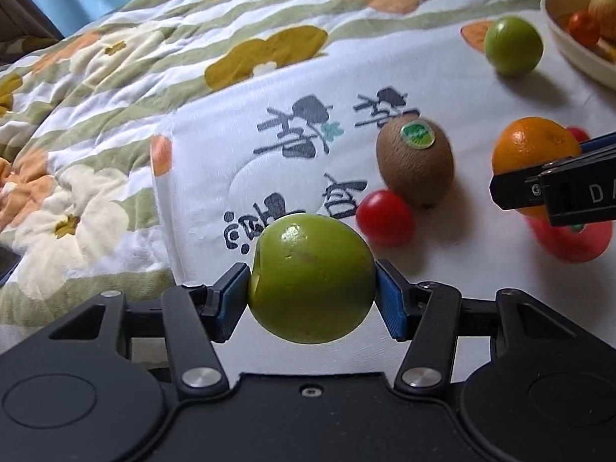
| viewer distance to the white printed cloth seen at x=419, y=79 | 30.9 centimetres |
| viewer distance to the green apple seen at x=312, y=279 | 12.2 centimetres |
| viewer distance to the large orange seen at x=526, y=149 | 16.5 centimetres |
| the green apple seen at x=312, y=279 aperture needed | 4.5 centimetres |
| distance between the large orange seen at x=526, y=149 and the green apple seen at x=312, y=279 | 12.6 centimetres |
